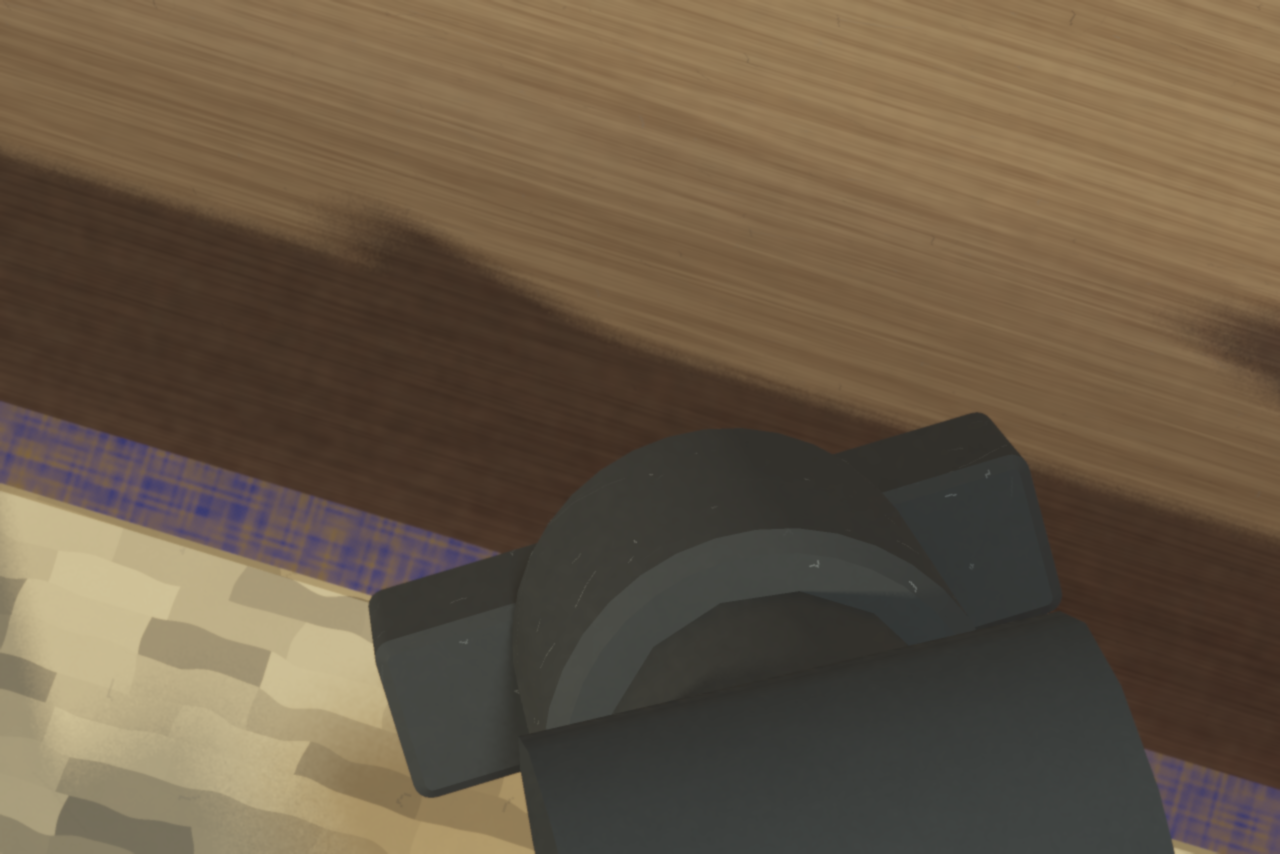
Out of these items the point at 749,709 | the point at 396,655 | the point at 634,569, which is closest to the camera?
the point at 749,709

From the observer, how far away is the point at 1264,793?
1.659 m

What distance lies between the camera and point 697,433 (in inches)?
25.23

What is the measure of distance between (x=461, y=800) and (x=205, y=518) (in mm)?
761

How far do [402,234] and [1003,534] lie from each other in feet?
1.566

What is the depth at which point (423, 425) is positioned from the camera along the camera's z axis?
1405mm

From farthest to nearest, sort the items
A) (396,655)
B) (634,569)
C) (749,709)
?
1. (396,655)
2. (634,569)
3. (749,709)

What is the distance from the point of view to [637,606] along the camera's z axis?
578 millimetres

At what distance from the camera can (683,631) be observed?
57.7cm

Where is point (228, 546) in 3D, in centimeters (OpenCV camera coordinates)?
(-17.3, 5.0, 164.9)

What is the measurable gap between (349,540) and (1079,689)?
3.832 feet

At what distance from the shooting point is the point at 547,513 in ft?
4.974

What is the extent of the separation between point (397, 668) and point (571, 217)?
0.392 metres

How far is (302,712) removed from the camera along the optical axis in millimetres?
905

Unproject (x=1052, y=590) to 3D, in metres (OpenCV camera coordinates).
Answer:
(0.069, 0.028, 0.659)

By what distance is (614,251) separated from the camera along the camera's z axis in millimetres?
1053

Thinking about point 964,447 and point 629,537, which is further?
point 964,447

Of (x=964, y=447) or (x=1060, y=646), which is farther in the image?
(x=964, y=447)

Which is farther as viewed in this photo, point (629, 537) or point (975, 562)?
point (975, 562)

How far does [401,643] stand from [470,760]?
0.076 ft

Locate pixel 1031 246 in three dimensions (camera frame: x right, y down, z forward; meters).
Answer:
(0.092, -0.043, 0.922)

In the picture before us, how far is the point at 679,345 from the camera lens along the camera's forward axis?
1145 mm

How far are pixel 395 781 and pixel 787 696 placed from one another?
407 millimetres
